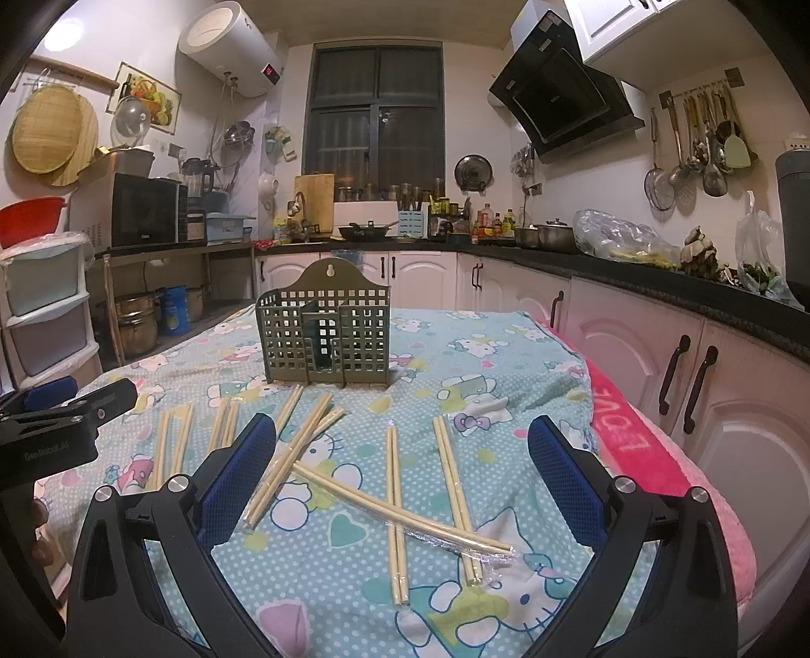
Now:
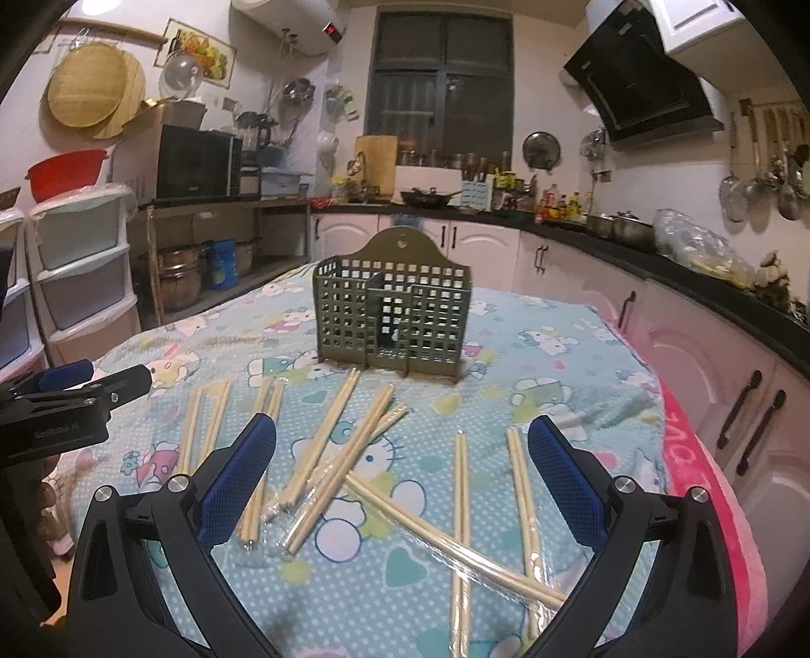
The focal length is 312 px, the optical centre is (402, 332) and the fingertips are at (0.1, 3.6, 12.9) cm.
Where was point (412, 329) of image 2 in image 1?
[344, 345]
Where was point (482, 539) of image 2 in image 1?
[413, 503]
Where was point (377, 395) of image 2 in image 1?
[318, 402]
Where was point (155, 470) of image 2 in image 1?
[134, 476]
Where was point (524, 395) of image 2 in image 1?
[450, 390]
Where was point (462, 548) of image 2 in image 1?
[394, 510]
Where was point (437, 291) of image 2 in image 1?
[363, 310]
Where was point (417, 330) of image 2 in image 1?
[349, 345]
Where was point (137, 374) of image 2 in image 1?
[123, 388]
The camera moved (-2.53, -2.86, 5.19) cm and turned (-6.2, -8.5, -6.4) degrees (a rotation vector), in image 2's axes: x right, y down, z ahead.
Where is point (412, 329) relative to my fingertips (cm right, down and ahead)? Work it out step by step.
In image 1: (344, 345)
Lens distortion: small
Without the rotation = (344, 345) rotated by (6.2, 8.5, 6.4) degrees = (392, 307)
Parallax in y = 307 - 329 = -22 px
Pixels from centre = 307 - 332 = -25 px
Depth = (focal length · move down - pixels from centre · move ahead) / parallax = (312 · (-2.86) - (-25) · 5.19) / (-22) = (-892.32 - (-129.75)) / (-22) = -762.57 / (-22) = 34.7 cm
Right of the camera = (x - centre x) · depth / focal length = (412 - 402) · 34.7 / 312 = 1.1 cm
Down from the camera = (y - centre y) · depth / focal length = (329 - 332) · 34.7 / 312 = -0.3 cm
From the fingertips = (right, down, depth) - fingertips = (1.1, -0.3, 34.7) - (0.1, 3.6, 12.9) = (1.0, -3.9, 21.8) cm
Between the fingers? no
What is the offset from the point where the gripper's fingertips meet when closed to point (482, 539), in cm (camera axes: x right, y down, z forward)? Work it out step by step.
In image 1: (413, 503)
Lens distortion: too large to triangulate
Depth ≈ 16.6 cm
Right of the camera ≈ 5.3 cm
Down from the camera ≈ 13.5 cm
From the fingertips = (right, down, depth) - fingertips = (5.3, 13.5, 16.6) - (0.1, 3.6, 12.9) = (5.2, 9.9, 3.7) cm
Between the fingers? no
